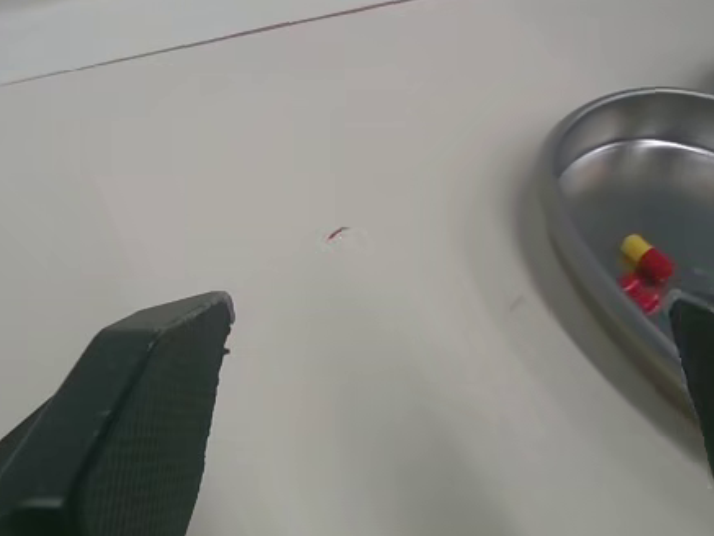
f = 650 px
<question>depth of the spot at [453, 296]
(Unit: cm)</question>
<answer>I'd say 19.6 cm.</answer>
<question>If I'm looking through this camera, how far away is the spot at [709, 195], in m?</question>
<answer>0.228 m.</answer>
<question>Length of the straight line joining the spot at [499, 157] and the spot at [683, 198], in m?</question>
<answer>approx 0.069 m</answer>
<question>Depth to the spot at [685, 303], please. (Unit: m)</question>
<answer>It's roughly 0.092 m from the lens.</answer>
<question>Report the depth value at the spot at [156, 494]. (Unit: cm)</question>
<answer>Maybe 7.3 cm.</answer>
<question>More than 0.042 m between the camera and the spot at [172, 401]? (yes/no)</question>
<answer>Yes.</answer>
